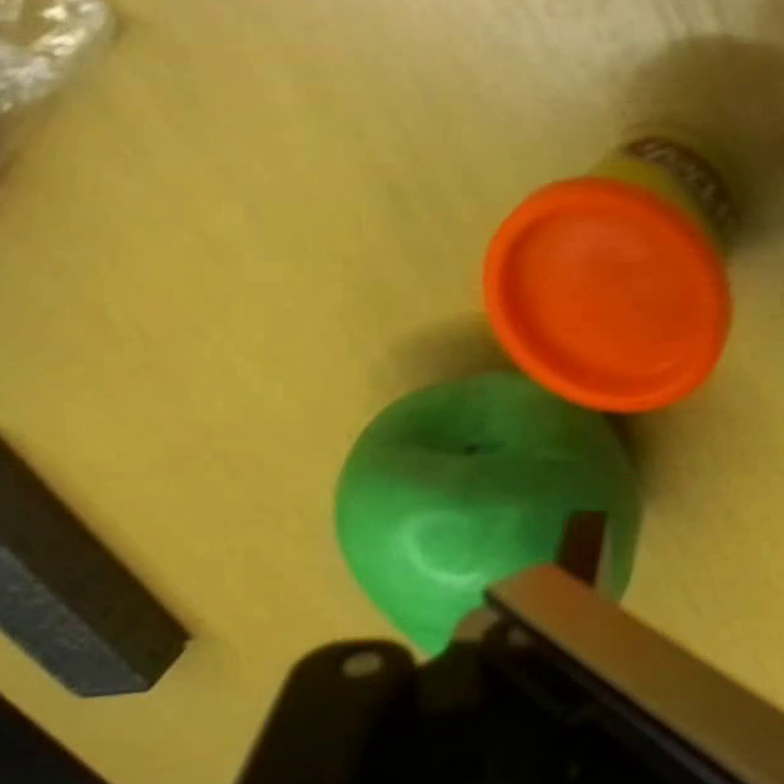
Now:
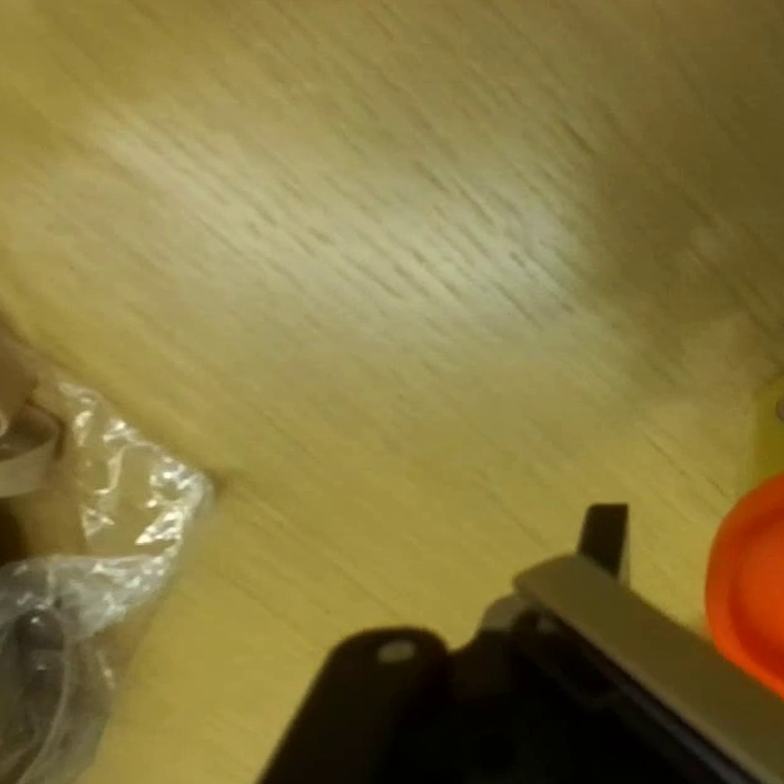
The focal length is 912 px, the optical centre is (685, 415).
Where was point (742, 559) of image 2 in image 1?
[514, 228]
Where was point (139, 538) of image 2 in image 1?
[35, 44]
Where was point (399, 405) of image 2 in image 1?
[299, 8]
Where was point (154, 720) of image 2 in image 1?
[18, 226]
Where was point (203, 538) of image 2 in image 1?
[94, 66]
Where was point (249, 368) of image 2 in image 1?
out of view
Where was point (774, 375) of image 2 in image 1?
[630, 111]
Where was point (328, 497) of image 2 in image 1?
[217, 73]
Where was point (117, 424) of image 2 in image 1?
out of view
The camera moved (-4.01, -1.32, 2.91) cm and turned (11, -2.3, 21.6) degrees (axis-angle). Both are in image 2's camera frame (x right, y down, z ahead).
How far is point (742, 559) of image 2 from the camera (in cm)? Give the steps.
Match in image 1: (514, 228)
Lens distortion: small
With the camera's turn undone = (514, 228) rotated by (-11, 2.3, -21.6) degrees = (530, 470)
Shift in x = 530 - 742 = -212 px
Pixels from centre = 530 - 685 = -155 px
Depth = (focal length * move right - pixels from centre * move ahead) / shift = (912 * (-4.01) - (-155) * 2.91) / (-212) = (-3657.12 - (-451.05)) / (-212) = -3206.07 / (-212) = 15.1 cm
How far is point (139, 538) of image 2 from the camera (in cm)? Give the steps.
Match in image 1: (35, 44)
Lens distortion: small
With the camera's turn undone = (35, 44) rotated by (-11, 2.3, -21.6) degrees = (54, 476)
Shift in x = 54 - 139 = -85 px
Pixels from centre = 54 - 685 = -631 px
Depth = (focal length * move right - pixels from centre * move ahead) / shift = (912 * (-4.01) - (-631) * 2.91) / (-85) = (-3657.12 - (-1836.21)) / (-85) = -1820.91 / (-85) = 21.4 cm
